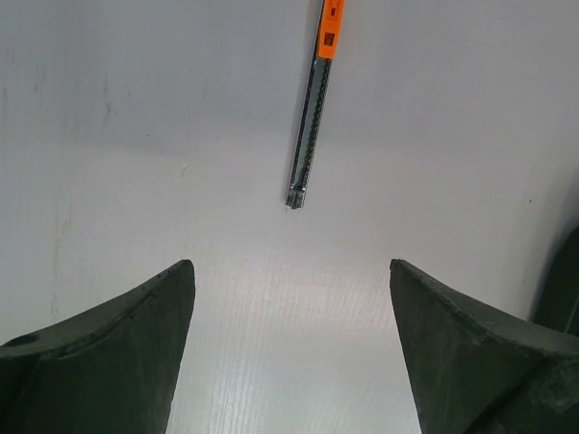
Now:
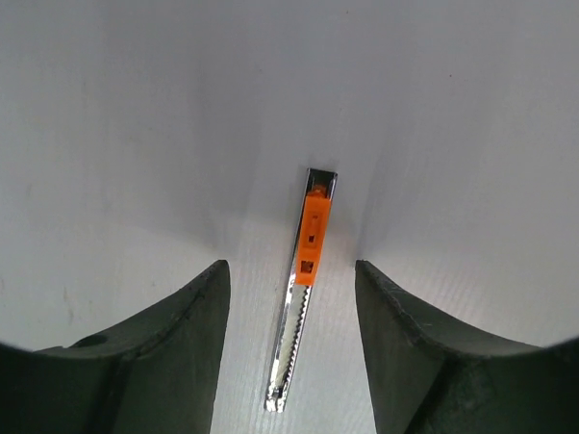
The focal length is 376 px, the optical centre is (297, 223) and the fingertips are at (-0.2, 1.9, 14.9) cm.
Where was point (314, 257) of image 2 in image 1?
[334, 28]
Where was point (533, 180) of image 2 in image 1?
out of view
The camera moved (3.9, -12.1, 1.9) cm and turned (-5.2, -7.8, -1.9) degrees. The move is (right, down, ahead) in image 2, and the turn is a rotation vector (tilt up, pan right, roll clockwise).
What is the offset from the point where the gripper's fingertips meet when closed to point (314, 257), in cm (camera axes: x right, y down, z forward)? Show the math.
Same point in image 1: (334, 28)
Lens distortion: small
With the camera's turn undone = (334, 28) rotated by (5.2, 7.8, 1.9) degrees = (398, -21)
Disparity in y = -21 − 257 = -278 px
Pixels from centre = -21 − 223 = -244 px
Depth = (focal length × move down − pixels from centre × move ahead) / disparity = (376 × (-12.1) − (-244) × 1.9) / (-278) = (-4549.6 − (-463.6)) / (-278) = -4086 / (-278) = 14.7 cm
Right of the camera = (x − centre x) × depth / focal length = (314 − 297) × 14.7 / 376 = 0.7 cm
Down from the camera = (y − centre y) × depth / focal length = (257 − 223) × 14.7 / 376 = 1.3 cm
Offset = (right, down, depth) − fingertips = (0.7, 1.3, 14.7) − (-0.2, 1.9, 14.9) = (0.9, -0.6, -0.2) cm
Would the fingertips close on that exact spot? yes
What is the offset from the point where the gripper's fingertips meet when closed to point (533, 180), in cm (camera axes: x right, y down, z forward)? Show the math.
Same point in image 1: out of view, so can't triangulate
Estimated depth ≈ 13.6 cm
Right of the camera ≈ 8.7 cm
Down from the camera ≈ -1.6 cm
Offset = (right, down, depth) − fingertips = (8.7, -1.6, 13.6) − (-0.2, 1.9, 14.9) = (8.9, -3.5, -1.3) cm
Would the fingertips close on that exact spot? no
